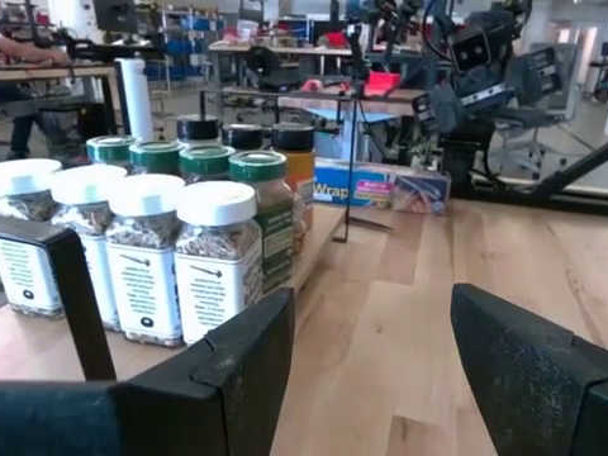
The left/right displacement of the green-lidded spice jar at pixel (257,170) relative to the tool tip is 6.5 centimeters to the left.
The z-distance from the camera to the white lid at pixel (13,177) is 25.4 centimeters.
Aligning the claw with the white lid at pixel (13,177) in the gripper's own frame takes 21.0 centimeters to the left and 0.0 centimeters up.
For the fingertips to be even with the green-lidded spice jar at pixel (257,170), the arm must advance 19.8 centimeters.
